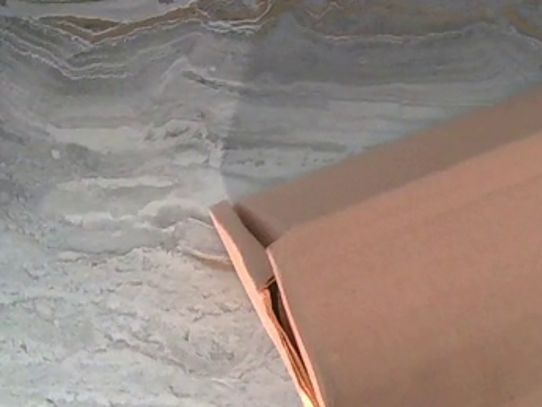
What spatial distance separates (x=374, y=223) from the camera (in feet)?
0.351

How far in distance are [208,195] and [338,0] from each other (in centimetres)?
7.5

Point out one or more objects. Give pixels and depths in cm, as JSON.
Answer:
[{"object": "box", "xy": [531, 282], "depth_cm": 10.3}]

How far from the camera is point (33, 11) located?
0.188 meters

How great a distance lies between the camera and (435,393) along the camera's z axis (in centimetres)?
9.7

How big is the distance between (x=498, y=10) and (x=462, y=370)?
0.151 metres

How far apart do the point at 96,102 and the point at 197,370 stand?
88mm

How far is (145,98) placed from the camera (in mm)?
193

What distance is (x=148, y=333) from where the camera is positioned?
0.644ft

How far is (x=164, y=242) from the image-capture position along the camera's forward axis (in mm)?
196

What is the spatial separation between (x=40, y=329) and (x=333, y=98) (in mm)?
115

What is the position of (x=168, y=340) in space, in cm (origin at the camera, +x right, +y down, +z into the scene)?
(-3.2, 4.3, 19.7)

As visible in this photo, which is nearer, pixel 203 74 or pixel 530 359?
pixel 530 359

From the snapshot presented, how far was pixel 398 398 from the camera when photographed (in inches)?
3.78

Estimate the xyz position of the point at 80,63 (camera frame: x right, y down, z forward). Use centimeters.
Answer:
(-5.6, -4.1, 19.0)

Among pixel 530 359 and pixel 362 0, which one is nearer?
pixel 530 359

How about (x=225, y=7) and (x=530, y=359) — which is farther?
(x=225, y=7)

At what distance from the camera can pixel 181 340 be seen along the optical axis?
0.648 feet
